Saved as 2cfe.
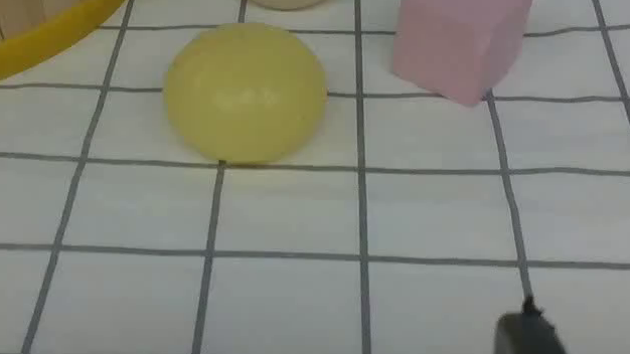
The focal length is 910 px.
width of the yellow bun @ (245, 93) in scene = 5.4 centimetres
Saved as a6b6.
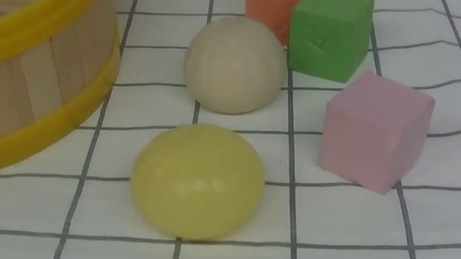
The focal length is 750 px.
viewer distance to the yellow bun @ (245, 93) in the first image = 28.7 centimetres
